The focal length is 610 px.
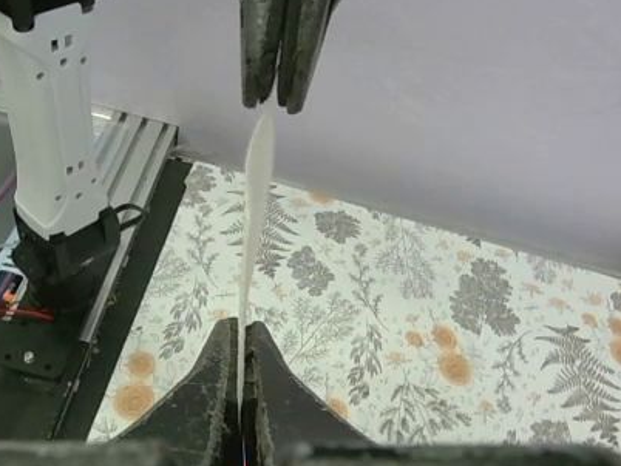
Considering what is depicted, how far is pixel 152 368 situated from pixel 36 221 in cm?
19.9

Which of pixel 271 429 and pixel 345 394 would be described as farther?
pixel 345 394

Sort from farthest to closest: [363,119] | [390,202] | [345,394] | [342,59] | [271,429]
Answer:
1. [390,202]
2. [363,119]
3. [342,59]
4. [345,394]
5. [271,429]

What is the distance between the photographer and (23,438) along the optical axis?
0.511 metres

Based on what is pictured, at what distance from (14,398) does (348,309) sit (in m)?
0.370

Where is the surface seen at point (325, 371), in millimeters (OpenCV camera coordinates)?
(15, 148, 646)

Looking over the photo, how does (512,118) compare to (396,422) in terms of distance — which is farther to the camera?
(512,118)

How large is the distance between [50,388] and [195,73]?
1.423 ft

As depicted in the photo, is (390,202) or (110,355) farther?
(390,202)

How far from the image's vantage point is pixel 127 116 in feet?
2.716

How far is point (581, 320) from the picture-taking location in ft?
2.607

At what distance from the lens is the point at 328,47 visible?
0.737m

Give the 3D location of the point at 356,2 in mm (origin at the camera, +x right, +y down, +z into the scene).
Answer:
(49, -256, 693)

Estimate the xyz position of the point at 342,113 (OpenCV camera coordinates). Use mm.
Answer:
(39, -154, 800)

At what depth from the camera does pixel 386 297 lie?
2.416 ft

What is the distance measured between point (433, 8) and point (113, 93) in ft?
1.391

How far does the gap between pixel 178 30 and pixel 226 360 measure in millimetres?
694

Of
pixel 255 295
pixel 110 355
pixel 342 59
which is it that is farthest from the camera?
pixel 342 59

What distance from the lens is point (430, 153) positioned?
0.831 meters

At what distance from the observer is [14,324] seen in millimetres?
572

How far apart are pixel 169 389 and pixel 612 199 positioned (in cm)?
64.0

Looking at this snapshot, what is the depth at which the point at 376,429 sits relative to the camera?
2.022 ft

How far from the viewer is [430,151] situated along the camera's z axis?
2.728 ft
